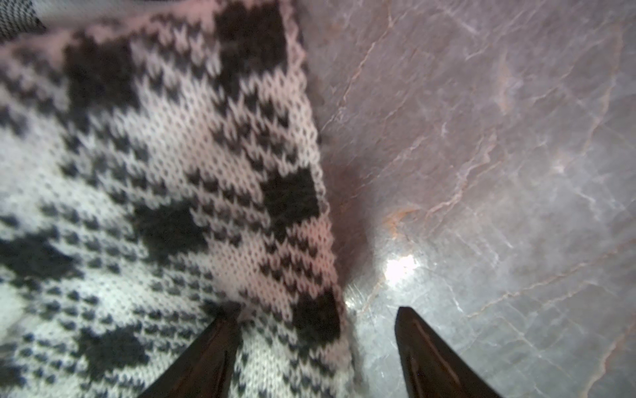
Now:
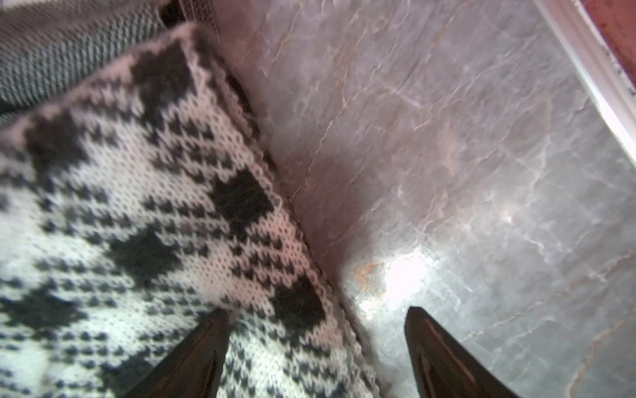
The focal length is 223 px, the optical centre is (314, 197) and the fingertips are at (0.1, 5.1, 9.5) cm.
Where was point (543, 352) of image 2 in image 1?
[582, 318]
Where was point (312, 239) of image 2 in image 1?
[341, 179]
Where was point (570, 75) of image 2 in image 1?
out of view
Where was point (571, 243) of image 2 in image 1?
[625, 200]
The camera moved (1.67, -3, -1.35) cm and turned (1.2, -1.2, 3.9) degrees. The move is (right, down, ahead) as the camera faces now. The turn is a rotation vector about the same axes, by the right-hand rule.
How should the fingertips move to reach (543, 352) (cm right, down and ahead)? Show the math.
Match in image 1: (582, 318)
Lens distortion: small
Without the rotation = (582, 318) rotated by (-1.2, 1.2, -3.9) degrees = (605, 308)
Disparity in x = 605 - 543 = 62 px
Pixels from centre = 605 - 314 = 291 px
Depth = (focal length * move right - pixels from centre * move ahead) / disparity = (223 * 1.67 - 291 * (-1.35)) / 62 = (372.41 - (-392.85)) / 62 = 765.26 / 62 = 12.3 cm
Right of the camera: about 12.7 cm
Down from the camera: about 8.0 cm
Offset = (right, down, depth) - fingertips = (12.7, 8.0, 12.3) - (0.1, 5.1, 9.5) = (12.6, 2.9, 2.8) cm
Between the fingers? no
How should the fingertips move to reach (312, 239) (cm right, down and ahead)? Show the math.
Match in image 1: (341, 179)
Lens distortion: small
Without the rotation = (341, 179) rotated by (-1.2, 1.2, -3.9) degrees = (345, 182)
Disparity in y = 182 - 239 = -57 px
Pixels from centre = 182 - 197 = -15 px
Depth = (focal length * move down - pixels from centre * move ahead) / disparity = (223 * (-3) - (-15) * (-1.35)) / (-57) = (-669 - 20.25) / (-57) = -689.25 / (-57) = 12.1 cm
Right of the camera: about -0.1 cm
Down from the camera: about 2.1 cm
Offset = (right, down, depth) - fingertips = (-0.1, 2.1, 12.1) - (0.1, 5.1, 9.5) = (-0.2, -3.0, 2.6) cm
Between the fingers? no
